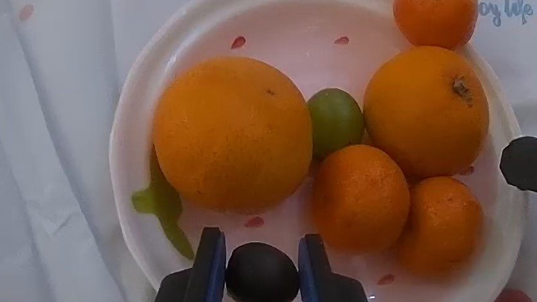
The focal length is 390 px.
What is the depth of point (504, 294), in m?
0.15
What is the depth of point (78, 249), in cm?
14.7
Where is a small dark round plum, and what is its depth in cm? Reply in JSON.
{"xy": [261, 276], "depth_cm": 11.2}
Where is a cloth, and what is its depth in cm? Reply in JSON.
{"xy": [3, 23], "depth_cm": 17.5}
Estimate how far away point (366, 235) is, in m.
0.14
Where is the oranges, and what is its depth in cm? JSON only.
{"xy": [234, 133], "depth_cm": 13.3}
